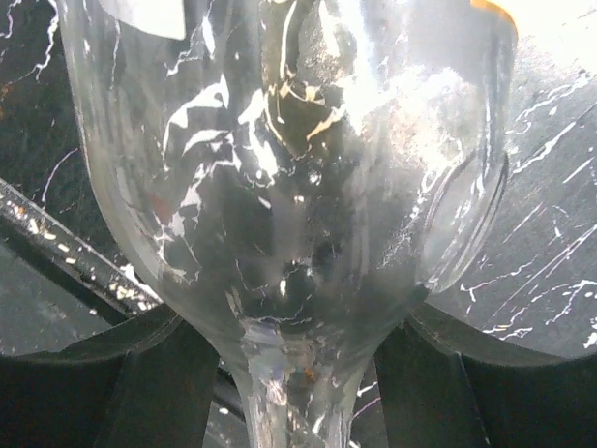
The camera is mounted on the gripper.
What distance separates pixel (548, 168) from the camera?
~13.6cm.
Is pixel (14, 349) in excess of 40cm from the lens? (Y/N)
N.
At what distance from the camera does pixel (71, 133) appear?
~13.9cm.
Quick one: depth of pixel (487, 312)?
~15.4cm.
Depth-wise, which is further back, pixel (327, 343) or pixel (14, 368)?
Pixel (327, 343).
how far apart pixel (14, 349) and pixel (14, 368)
~17.1cm.
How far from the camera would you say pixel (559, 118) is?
~13.0cm.
